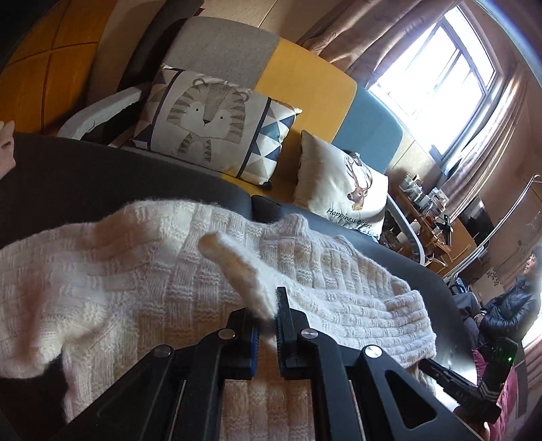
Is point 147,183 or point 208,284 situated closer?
point 208,284

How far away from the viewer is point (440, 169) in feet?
4.010

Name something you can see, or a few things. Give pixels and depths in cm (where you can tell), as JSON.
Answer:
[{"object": "tiger cushion", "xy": [210, 126], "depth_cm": 55.4}, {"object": "deer cushion", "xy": [342, 183], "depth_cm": 71.4}, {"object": "cream knitted sweater", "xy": [142, 271], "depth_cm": 14.3}, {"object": "sofa", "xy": [305, 78], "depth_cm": 61.1}, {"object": "dark counter", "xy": [85, 176]}]

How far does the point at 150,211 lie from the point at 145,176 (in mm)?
105

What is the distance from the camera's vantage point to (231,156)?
0.612m

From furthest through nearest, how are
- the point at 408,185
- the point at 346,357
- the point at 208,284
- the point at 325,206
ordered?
the point at 408,185 > the point at 325,206 > the point at 208,284 > the point at 346,357

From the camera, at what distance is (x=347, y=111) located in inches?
27.80

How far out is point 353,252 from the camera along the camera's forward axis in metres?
0.287

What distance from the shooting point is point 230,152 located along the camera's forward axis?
60.4cm

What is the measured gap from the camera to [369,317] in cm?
21.4

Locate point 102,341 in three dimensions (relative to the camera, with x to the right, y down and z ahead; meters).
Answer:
(-0.109, 0.069, 0.093)

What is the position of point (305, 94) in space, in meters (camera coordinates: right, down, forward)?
(0.144, -0.536, 0.643)

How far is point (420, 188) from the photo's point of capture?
1124 millimetres

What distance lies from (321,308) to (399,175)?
1463 millimetres

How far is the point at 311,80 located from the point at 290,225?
2.278ft

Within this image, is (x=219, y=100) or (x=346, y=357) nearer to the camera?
(x=346, y=357)

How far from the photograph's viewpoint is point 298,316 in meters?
0.095

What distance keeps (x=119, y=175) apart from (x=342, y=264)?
0.314 meters
